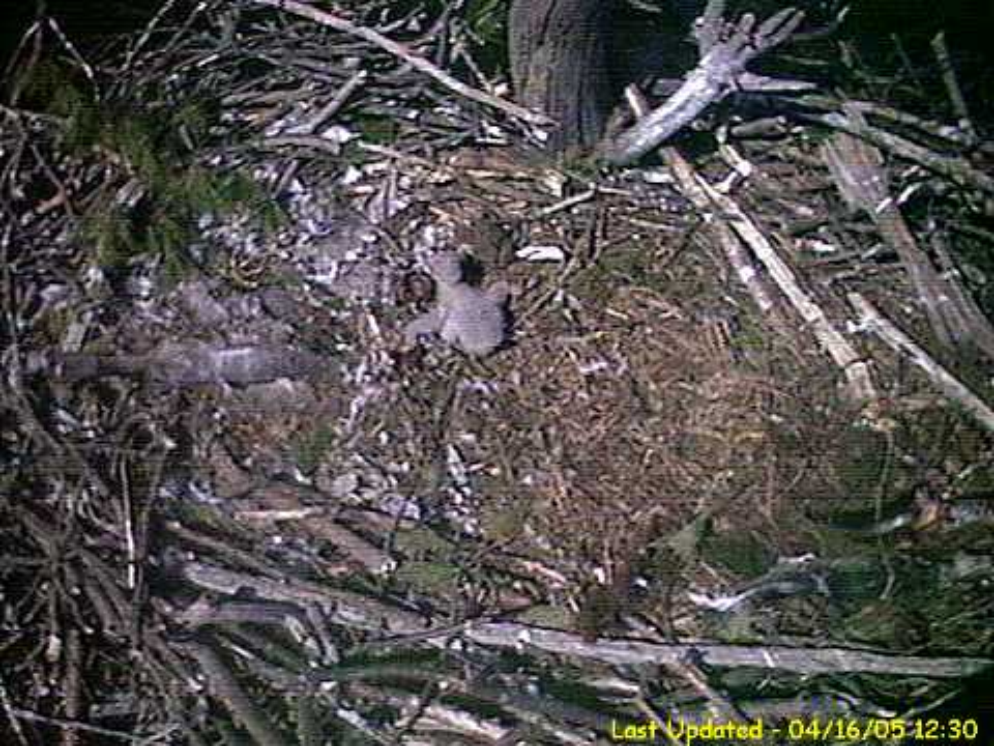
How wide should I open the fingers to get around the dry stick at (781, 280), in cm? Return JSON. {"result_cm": 4.2}
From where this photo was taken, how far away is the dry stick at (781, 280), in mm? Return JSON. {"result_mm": 4033}
